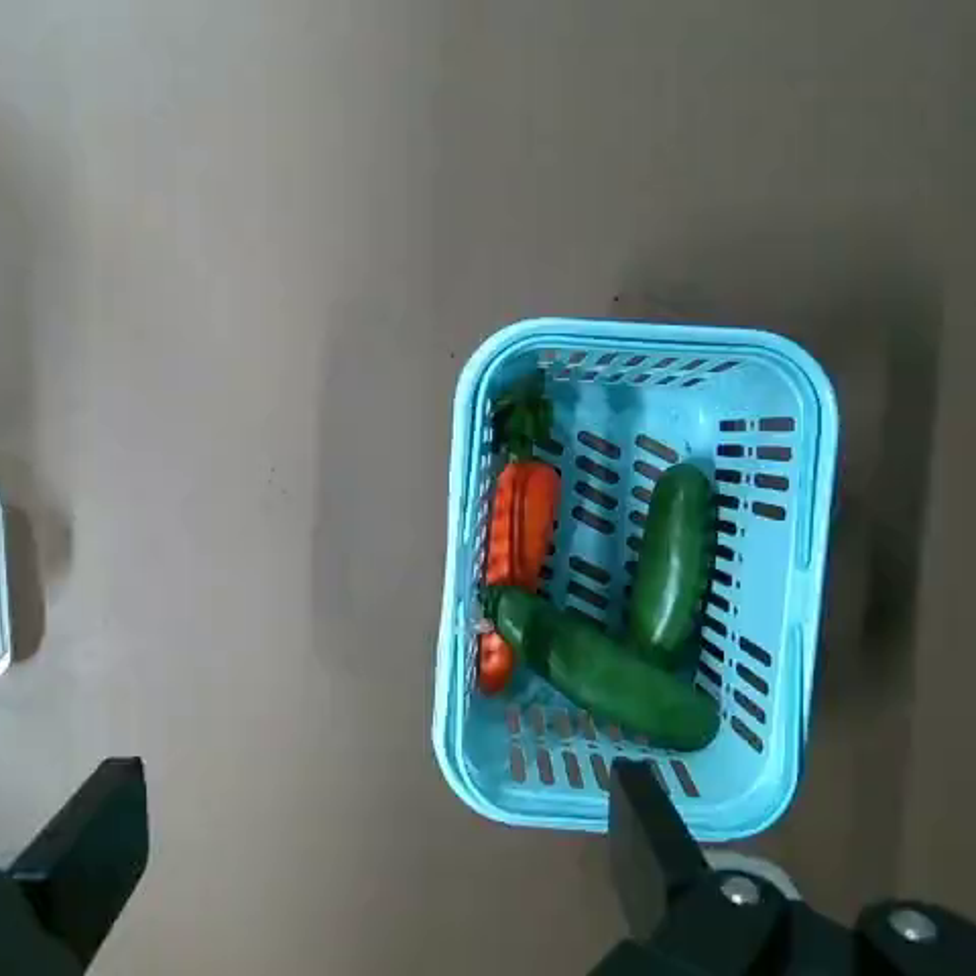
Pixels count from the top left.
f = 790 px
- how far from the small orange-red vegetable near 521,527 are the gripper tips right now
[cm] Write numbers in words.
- Thirty-eight centimetres.
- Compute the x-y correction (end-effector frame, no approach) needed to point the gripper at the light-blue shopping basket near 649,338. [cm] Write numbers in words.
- Right by thirteen centimetres, up by ten centimetres.
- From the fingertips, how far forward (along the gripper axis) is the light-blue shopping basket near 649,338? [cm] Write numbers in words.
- Twenty-seven centimetres.
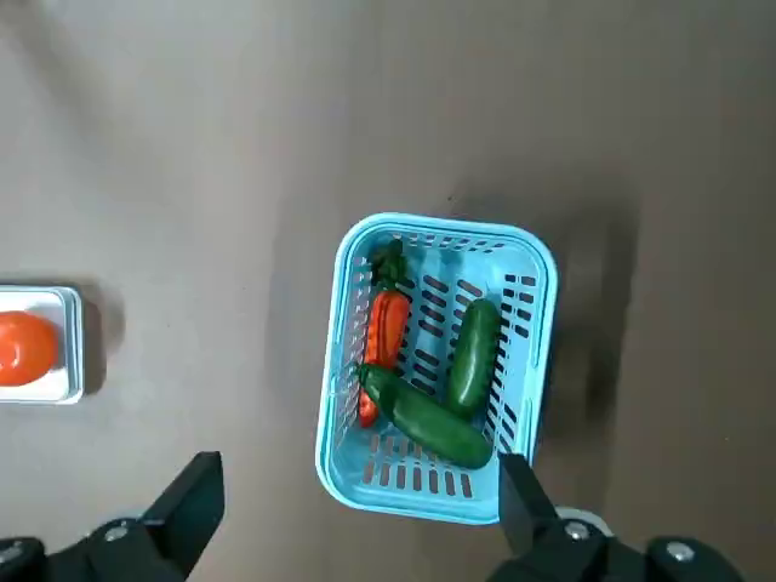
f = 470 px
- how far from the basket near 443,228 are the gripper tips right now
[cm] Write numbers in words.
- Twenty-nine centimetres.
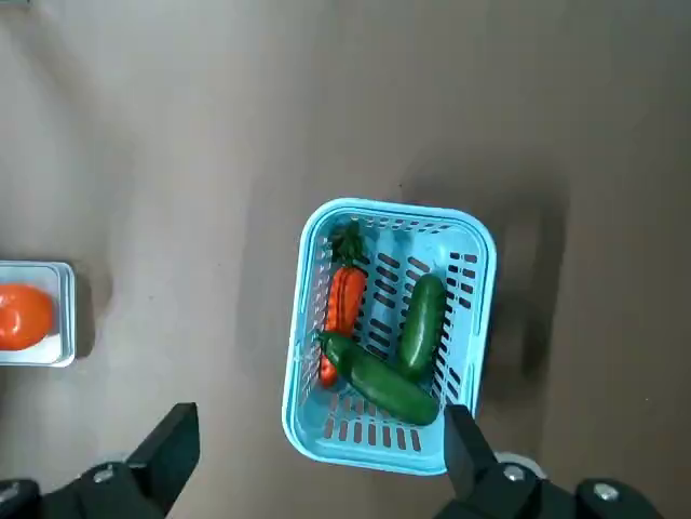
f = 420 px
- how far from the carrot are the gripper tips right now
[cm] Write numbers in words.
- Thirty-eight centimetres.
